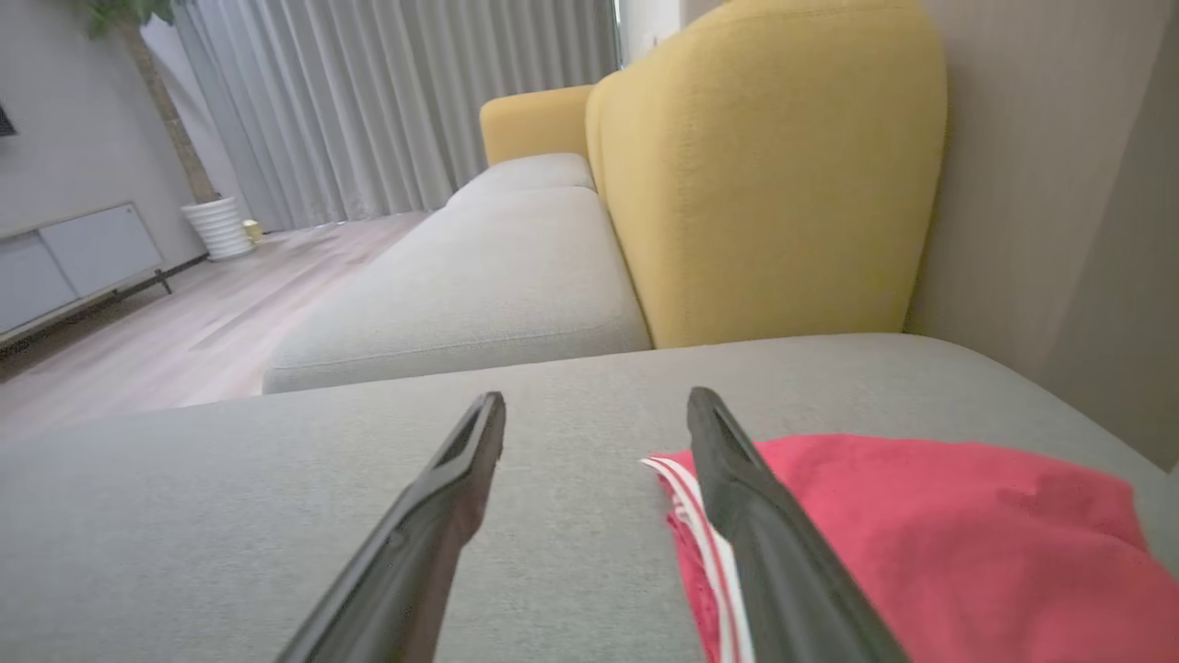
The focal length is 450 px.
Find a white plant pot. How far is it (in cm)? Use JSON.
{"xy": [220, 227], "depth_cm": 291.3}
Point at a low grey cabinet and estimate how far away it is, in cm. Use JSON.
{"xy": [84, 257], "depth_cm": 194.8}
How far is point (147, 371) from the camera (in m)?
1.519
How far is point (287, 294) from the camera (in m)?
2.090
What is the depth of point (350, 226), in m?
3.414
